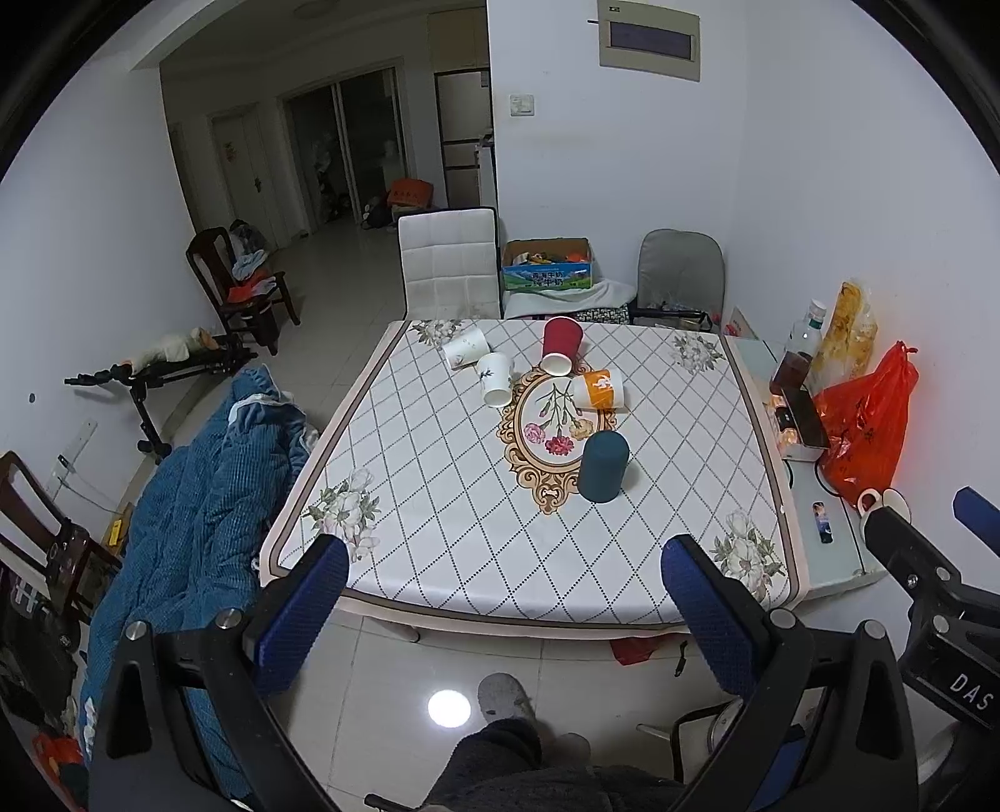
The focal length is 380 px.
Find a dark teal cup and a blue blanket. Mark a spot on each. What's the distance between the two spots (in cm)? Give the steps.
Dark teal cup: pixel (602, 466), depth ≈ 53.6 cm
Blue blanket: pixel (194, 500), depth ≈ 95.5 cm
Offset across the image ≈ 118.7 cm
Depth offset = 95.5 - 53.6 = 41.9 cm
Total distance = √(offset across the image² + depth offset²) = √(118.7² + 41.9²) = 125.9 cm
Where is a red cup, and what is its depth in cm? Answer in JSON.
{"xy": [561, 346], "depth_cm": 77.5}
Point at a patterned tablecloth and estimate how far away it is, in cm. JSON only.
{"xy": [438, 500], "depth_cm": 61.0}
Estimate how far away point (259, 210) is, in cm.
345.3
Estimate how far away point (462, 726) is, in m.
0.88
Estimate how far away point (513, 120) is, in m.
1.13
